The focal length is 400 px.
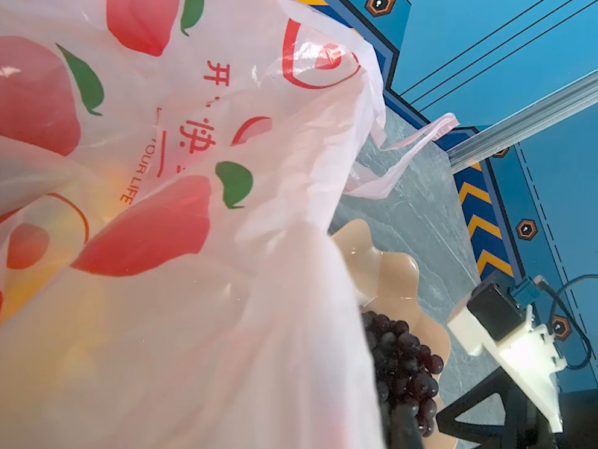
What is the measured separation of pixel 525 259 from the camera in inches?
30.73

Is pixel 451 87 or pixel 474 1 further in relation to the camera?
pixel 451 87

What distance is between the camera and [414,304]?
0.471m

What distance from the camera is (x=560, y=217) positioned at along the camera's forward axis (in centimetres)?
74.0

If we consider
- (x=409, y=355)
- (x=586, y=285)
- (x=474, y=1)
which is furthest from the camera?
(x=586, y=285)

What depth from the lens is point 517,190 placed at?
32.32 inches

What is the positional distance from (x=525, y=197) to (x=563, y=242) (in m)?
0.124

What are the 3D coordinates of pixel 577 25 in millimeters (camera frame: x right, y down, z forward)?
(488, -329, 607)

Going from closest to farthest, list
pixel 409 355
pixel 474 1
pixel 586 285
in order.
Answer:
pixel 409 355 < pixel 474 1 < pixel 586 285

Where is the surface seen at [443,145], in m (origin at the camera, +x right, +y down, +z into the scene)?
(0.345, -0.178, 0.910)

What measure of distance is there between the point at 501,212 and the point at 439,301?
34.5 cm

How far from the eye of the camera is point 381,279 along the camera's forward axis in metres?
0.463

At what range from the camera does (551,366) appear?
9.57 inches

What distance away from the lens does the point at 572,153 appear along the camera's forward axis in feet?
2.444

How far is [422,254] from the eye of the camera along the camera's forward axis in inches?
24.96

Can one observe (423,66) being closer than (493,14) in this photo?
No

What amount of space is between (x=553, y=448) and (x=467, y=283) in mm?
524

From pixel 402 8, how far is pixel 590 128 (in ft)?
1.584

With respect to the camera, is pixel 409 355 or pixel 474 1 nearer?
pixel 409 355

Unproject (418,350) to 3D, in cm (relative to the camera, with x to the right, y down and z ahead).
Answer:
(12.4, 12.1, 40.7)

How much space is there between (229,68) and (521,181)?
0.779 meters

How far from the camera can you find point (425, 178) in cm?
74.8

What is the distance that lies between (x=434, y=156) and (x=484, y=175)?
0.167 metres
